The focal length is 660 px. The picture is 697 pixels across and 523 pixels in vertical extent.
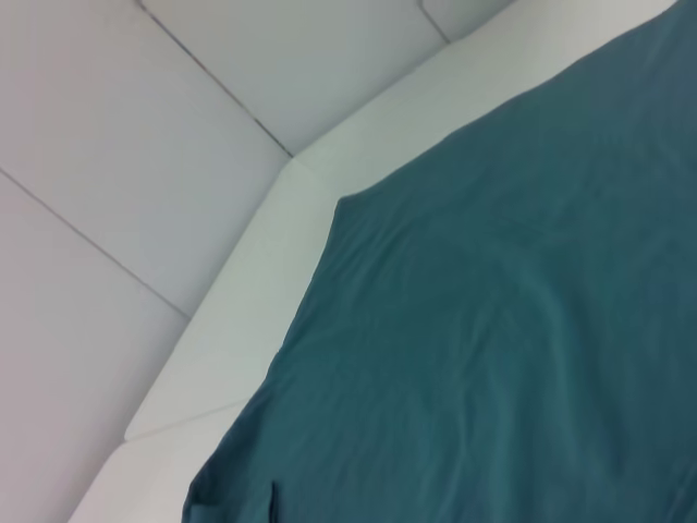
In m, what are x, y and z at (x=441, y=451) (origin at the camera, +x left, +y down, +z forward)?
(-0.051, 0.110, 0.389)

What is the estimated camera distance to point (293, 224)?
93.2 centimetres

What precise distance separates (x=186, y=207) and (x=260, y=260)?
0.208m

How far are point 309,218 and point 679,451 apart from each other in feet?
2.174

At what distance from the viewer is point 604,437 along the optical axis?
0.311 meters

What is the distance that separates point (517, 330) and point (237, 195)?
0.804 metres

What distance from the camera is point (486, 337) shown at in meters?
0.432

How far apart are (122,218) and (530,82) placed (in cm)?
62.4

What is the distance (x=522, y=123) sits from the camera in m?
0.604

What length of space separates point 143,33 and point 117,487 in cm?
71.3

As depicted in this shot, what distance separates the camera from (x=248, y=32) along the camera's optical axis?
3.474ft

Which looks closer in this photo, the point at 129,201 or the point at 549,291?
the point at 549,291

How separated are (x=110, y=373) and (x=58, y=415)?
0.087 m

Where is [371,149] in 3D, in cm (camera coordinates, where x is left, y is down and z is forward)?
(-2.4, -15.7, 89.9)

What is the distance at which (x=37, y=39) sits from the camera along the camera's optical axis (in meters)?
0.961

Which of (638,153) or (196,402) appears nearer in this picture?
(638,153)

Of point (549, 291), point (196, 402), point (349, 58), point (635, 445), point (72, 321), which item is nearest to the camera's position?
point (635, 445)

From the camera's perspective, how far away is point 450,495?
359mm

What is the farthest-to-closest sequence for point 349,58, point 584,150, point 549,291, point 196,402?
point 349,58, point 196,402, point 584,150, point 549,291

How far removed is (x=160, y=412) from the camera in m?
0.821

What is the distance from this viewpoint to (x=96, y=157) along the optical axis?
982 millimetres

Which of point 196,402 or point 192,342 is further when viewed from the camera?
point 192,342

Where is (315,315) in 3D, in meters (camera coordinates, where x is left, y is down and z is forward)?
(0.039, 0.050, 0.651)
